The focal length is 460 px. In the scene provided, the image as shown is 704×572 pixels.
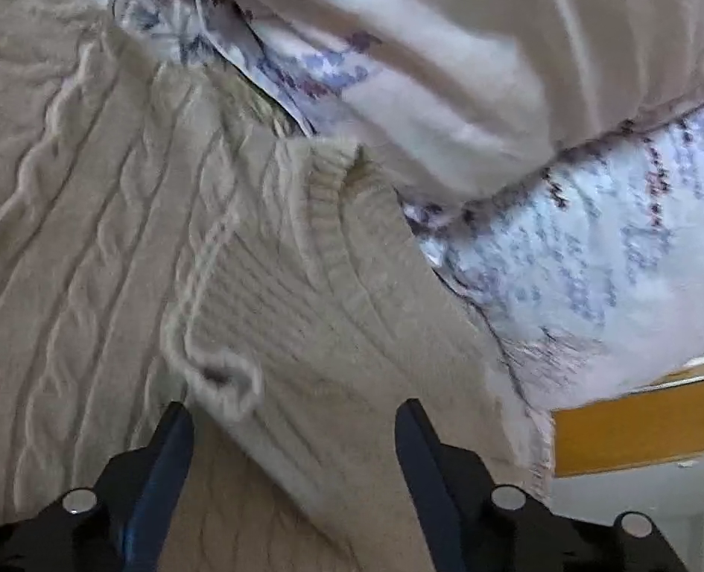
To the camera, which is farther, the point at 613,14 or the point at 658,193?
the point at 658,193

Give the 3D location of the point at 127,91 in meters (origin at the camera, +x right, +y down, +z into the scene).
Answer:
(-0.065, -0.059, 0.115)

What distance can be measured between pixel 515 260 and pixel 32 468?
313 millimetres

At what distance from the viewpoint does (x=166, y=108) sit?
130 millimetres

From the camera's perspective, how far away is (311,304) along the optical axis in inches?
7.08

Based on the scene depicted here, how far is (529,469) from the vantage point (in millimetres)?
524

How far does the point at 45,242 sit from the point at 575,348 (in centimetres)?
43.0

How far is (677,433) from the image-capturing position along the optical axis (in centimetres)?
135.9

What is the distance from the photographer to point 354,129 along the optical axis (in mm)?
191

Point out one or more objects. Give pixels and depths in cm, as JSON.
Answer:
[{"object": "ribbed cuff", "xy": [240, 307], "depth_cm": 14.5}]

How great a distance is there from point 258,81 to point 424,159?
0.269 ft

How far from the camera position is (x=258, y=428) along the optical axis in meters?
0.14

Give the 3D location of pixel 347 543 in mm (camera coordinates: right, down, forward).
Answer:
(1, 106, 168)

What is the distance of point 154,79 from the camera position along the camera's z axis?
126 millimetres

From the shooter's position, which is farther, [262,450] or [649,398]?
[649,398]

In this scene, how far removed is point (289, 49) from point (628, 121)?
0.24 m

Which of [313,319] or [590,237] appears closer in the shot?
[313,319]

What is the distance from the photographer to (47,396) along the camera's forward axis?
8.3cm
